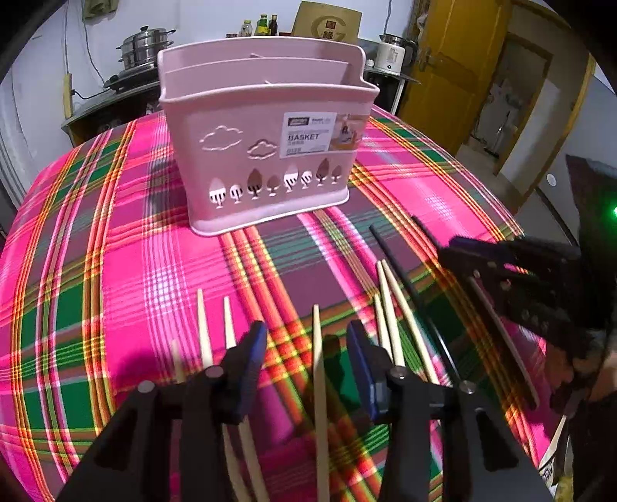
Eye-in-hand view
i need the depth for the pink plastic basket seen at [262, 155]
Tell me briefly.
The pink plastic basket seen at [262, 155] sits about 142 mm away.
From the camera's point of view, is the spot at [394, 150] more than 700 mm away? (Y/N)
N
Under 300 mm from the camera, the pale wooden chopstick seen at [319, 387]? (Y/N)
Y
